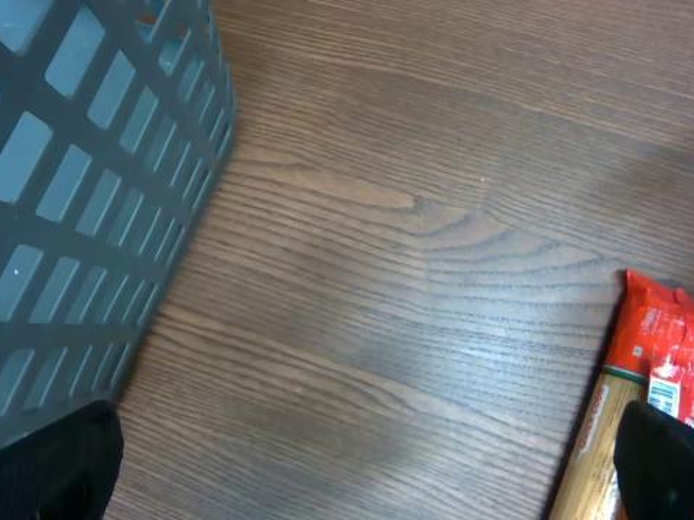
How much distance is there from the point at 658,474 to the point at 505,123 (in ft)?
0.976

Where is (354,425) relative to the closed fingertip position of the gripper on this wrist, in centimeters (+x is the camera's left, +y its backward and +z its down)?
(-0.3, -20.4, 7.2)

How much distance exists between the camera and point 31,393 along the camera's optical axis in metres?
0.189

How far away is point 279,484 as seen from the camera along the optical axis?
0.295 meters

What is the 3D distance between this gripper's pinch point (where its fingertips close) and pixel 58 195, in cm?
13.0

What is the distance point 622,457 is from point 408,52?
1.064 ft

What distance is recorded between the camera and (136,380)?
312 mm

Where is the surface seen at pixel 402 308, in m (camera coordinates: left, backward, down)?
(-0.037, -0.311, 0.032)

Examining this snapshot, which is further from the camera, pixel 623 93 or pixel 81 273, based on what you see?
pixel 623 93

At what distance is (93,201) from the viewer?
179 millimetres

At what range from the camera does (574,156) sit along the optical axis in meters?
0.325

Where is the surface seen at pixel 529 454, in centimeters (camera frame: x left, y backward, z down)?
(-11.5, -29.0, 12.3)

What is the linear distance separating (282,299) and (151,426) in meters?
0.118

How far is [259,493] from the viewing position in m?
0.295

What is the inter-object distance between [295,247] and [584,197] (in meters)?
0.203

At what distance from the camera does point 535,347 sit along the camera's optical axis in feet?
0.991

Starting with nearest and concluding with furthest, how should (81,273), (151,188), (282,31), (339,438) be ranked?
(81,273)
(151,188)
(339,438)
(282,31)

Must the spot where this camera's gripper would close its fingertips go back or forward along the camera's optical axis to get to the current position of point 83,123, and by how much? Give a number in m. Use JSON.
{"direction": "forward", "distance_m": 0.061}

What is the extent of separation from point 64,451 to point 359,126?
11.60 inches

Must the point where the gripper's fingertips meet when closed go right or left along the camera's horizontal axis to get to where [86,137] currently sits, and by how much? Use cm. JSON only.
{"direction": "left", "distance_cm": 9.0}

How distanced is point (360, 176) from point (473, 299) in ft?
0.376

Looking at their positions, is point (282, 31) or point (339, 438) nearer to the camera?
point (339, 438)

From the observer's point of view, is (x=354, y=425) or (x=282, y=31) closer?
(x=354, y=425)

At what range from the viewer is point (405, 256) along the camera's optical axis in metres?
0.318

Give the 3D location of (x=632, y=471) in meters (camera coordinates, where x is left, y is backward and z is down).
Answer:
(-0.051, -0.081, 0.038)

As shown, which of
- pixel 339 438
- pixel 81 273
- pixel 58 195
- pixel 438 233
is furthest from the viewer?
pixel 438 233

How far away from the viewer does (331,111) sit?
0.341m
